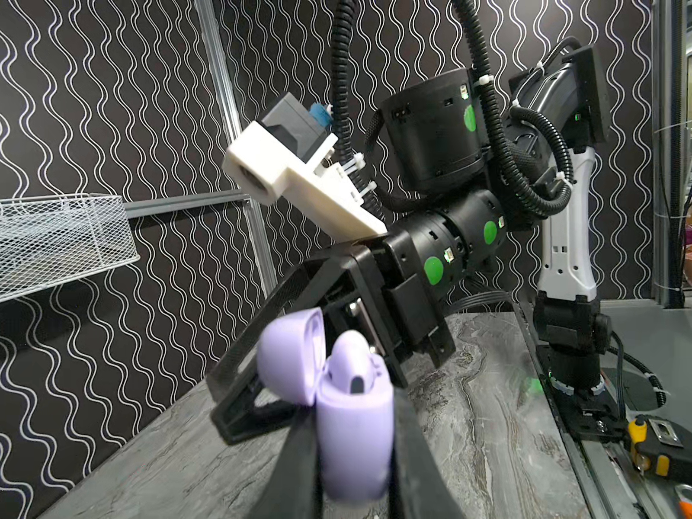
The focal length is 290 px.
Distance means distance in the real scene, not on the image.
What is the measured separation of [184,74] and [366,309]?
3.021 ft

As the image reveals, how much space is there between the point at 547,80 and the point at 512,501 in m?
0.448

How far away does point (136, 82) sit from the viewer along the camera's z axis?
0.667m

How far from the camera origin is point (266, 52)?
0.805 meters

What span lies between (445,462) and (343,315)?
0.369 m

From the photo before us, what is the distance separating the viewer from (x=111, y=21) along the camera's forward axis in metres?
0.626

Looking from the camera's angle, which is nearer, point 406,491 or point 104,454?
point 406,491

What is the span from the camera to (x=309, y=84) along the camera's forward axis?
780mm

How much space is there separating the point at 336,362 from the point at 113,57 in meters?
0.860

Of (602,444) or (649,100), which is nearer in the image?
(602,444)

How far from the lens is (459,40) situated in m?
0.612

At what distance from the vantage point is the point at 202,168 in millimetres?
817

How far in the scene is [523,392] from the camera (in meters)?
0.467

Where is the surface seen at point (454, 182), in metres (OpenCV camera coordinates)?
(0.068, -0.045, 0.176)

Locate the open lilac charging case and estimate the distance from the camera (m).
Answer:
(356, 431), 0.069 m

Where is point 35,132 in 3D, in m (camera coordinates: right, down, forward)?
(-0.536, -0.205, 0.515)

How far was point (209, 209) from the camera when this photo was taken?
2.733 feet

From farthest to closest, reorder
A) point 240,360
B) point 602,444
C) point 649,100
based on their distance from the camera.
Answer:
point 649,100
point 602,444
point 240,360
